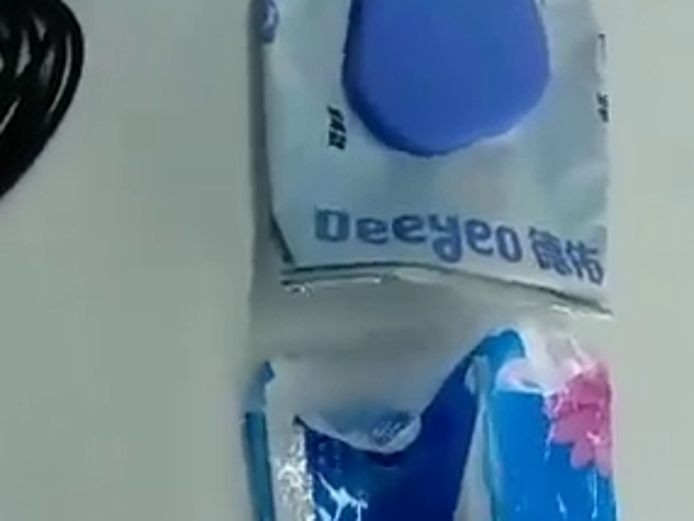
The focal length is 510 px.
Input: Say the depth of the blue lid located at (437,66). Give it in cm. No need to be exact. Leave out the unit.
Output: 16
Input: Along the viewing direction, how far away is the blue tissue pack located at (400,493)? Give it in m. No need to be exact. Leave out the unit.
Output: 0.11
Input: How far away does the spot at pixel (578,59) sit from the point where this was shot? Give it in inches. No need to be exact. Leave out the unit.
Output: 7
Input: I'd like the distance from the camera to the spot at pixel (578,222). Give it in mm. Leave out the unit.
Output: 154
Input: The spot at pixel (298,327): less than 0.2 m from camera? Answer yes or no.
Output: yes
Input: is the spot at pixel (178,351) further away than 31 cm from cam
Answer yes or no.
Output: no
